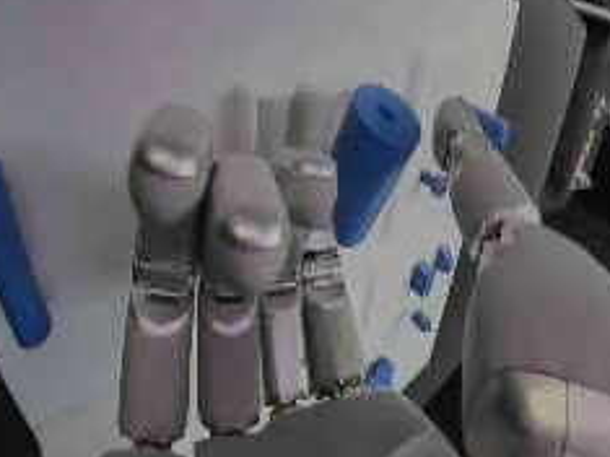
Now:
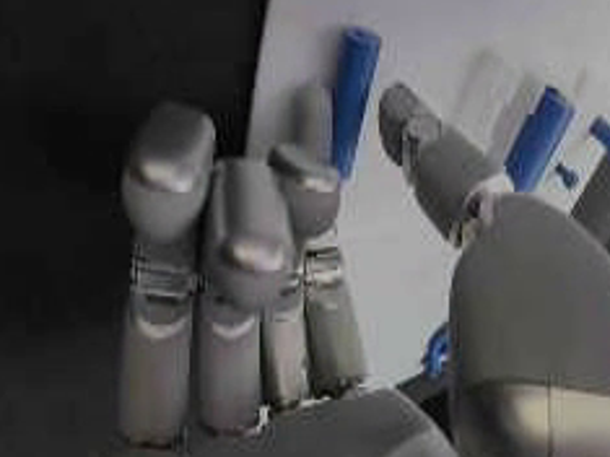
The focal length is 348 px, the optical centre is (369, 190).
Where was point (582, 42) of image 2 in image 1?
[400, 25]
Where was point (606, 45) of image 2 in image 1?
[440, 17]
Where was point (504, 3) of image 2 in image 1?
[244, 24]
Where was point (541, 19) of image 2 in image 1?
[316, 20]
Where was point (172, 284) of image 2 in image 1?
on the gripper
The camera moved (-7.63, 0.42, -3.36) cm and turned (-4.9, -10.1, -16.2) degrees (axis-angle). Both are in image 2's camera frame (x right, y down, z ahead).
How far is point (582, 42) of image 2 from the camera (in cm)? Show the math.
In image 1: (400, 25)
Lens distortion: too large to triangulate
Estimated depth ~ 20.8 cm
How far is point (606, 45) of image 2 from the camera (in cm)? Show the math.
In image 1: (440, 17)
Lens distortion: too large to triangulate
Estimated depth ~ 22.5 cm
